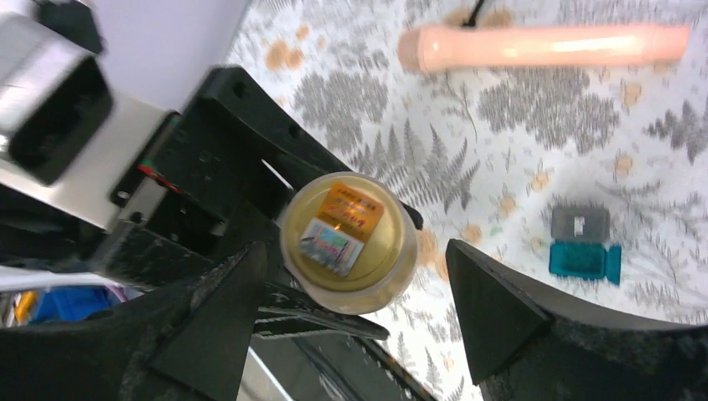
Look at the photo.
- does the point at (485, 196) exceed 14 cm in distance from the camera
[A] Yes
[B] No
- [A] Yes
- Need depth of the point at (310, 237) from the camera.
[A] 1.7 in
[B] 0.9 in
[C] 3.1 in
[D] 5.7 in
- [D] 5.7 in
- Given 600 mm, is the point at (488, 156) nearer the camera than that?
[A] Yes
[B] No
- [A] Yes
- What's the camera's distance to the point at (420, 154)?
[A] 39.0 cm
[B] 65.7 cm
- [A] 39.0 cm
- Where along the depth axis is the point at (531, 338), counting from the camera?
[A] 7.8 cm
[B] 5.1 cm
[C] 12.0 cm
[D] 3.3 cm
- [A] 7.8 cm
